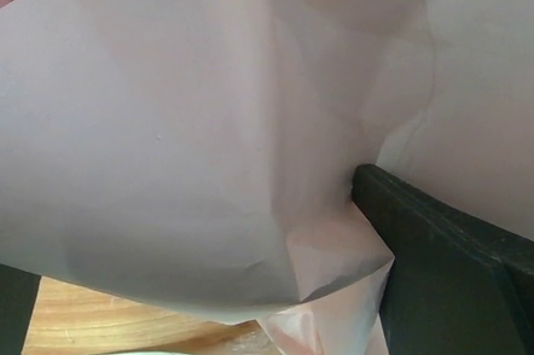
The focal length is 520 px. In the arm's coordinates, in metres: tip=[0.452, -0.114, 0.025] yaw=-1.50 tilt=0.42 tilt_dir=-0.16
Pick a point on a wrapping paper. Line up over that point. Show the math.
Wrapping paper: pixel (109, 126)
Spot straight below the gripper: (200, 169)
Error right in the picture ≈ -0.020 m
Error up in the picture ≈ 0.037 m
Picture right, in the arm's axes = (cos(yaw), sin(yaw)) = (cos(-1.50), sin(-1.50)) = (0.071, -0.997)
Picture up, in the arm's axes = (-sin(yaw), cos(yaw)) = (0.997, 0.071)
Move = error right × picture right + error up × picture up = -0.020 × (0.071, -0.997) + 0.037 × (0.997, 0.071) = (0.035, 0.023) m
Target = tip + move = (0.452, -0.114) + (0.035, 0.023) = (0.487, -0.091) m
Length of the move = √(0.035² + 0.023²) = 0.042 m
Lined up to begin with (within 0.02 m)? 0.042 ≥ 0.02, so no
